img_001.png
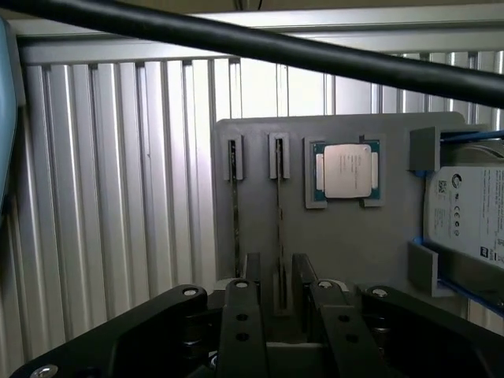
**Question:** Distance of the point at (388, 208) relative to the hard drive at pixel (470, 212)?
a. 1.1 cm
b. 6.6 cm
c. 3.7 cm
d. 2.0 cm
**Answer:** b.

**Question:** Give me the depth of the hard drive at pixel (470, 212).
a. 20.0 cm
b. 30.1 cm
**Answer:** a.

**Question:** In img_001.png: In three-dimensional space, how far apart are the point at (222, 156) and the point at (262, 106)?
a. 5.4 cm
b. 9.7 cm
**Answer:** a.

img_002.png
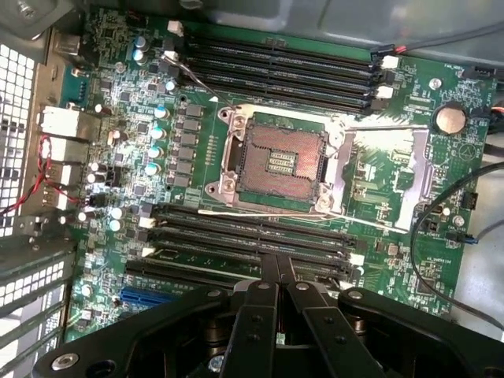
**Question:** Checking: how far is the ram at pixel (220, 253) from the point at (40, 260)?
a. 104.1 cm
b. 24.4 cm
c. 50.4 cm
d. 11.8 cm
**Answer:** d.

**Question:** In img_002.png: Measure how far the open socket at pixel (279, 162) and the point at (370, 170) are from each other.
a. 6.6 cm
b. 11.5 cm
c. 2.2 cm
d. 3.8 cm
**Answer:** a.

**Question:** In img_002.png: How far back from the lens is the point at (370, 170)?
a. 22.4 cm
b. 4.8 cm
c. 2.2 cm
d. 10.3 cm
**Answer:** a.

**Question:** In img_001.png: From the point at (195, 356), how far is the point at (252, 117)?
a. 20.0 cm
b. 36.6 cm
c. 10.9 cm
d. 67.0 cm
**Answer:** a.

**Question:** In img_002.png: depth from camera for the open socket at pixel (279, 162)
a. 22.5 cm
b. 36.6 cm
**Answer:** a.

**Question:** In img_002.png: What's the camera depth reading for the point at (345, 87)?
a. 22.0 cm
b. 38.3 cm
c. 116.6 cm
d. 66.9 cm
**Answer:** a.

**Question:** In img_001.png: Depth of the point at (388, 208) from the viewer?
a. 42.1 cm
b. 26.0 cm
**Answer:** b.

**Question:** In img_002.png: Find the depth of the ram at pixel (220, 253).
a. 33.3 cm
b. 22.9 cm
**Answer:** b.

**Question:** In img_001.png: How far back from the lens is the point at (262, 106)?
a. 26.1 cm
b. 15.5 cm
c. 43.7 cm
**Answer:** a.

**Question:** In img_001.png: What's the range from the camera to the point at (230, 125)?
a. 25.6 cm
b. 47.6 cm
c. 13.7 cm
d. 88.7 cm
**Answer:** a.

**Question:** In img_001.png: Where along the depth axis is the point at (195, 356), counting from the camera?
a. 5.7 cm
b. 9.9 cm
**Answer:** b.

